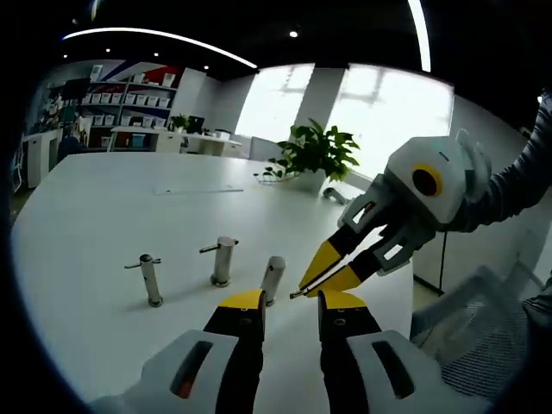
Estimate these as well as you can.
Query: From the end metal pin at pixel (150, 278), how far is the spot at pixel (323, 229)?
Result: 0.425 m
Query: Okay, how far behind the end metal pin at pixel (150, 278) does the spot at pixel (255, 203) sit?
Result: 0.386 m
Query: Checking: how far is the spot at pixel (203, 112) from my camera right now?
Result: 4.380 m
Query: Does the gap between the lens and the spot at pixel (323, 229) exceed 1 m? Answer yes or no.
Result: no
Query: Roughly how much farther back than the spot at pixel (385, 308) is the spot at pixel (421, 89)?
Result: 1.387 m
